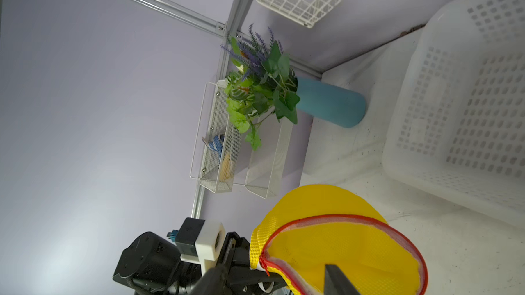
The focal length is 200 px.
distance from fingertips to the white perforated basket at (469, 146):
0.416 meters
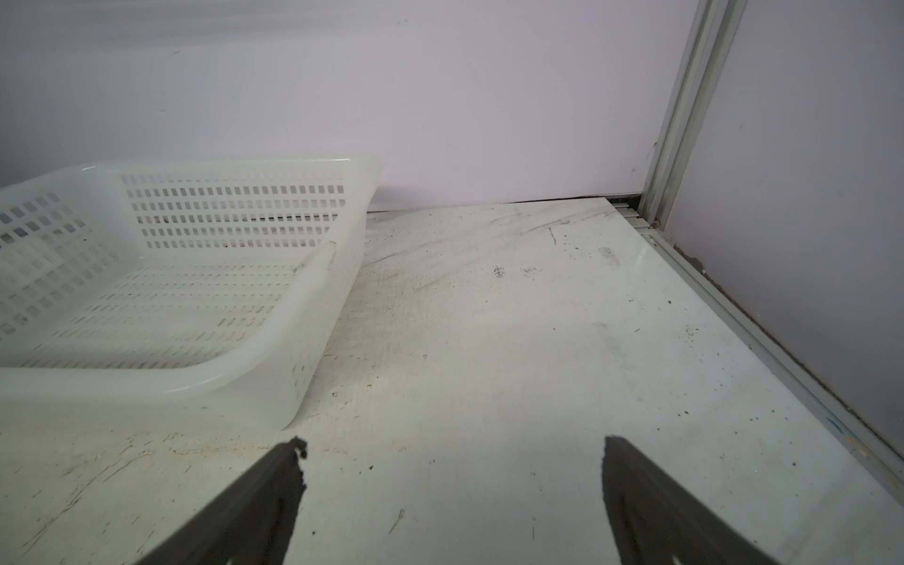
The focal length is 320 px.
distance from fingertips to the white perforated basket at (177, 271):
0.407 meters
